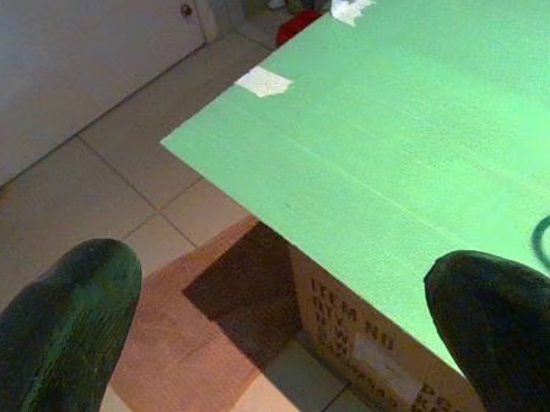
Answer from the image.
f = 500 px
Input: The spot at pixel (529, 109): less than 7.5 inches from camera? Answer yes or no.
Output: No
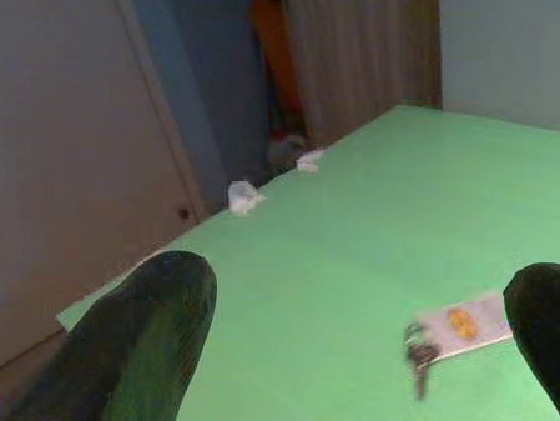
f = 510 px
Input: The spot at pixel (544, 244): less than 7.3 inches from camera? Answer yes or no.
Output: No
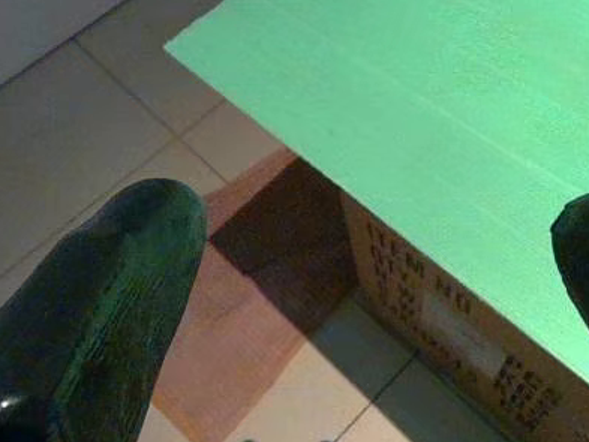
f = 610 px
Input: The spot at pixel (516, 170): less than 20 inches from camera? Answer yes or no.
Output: Yes
